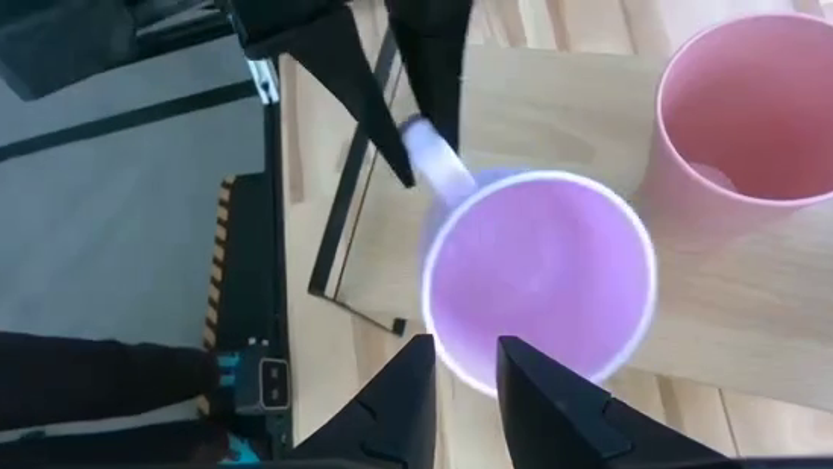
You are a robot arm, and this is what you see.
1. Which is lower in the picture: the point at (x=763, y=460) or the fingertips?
the point at (x=763, y=460)
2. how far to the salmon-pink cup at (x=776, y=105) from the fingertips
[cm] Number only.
19.0
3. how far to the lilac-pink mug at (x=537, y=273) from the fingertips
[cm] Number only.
11.9
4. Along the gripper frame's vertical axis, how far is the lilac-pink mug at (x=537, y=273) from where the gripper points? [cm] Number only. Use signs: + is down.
2.3
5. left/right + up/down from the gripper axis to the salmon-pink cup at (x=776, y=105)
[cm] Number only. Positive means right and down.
[13.5, -4.9]
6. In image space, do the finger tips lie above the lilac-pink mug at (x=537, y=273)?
no
